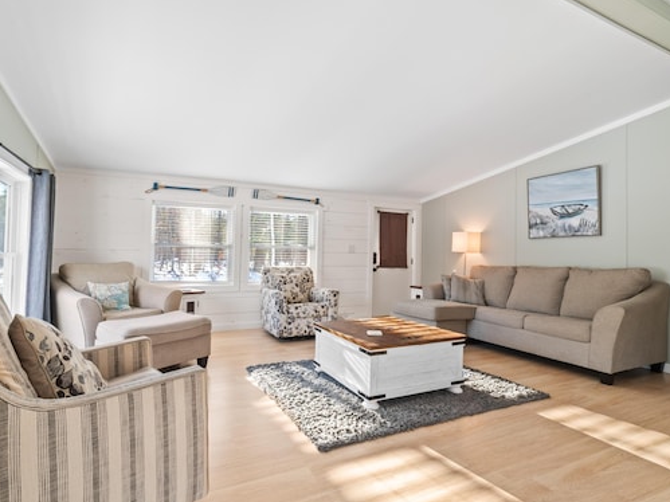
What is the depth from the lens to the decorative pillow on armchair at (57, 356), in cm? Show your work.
Edges: (20, 315), (62, 398)
True span across the view ≈ 29.7 cm
Span in the image = √((62 - 20)² + (398 - 315)²) = 93 px
Focal length ≈ 370 px
Depth = focal length × true span / span in the image = 370 × 29.7 / 93 = 118.2 cm
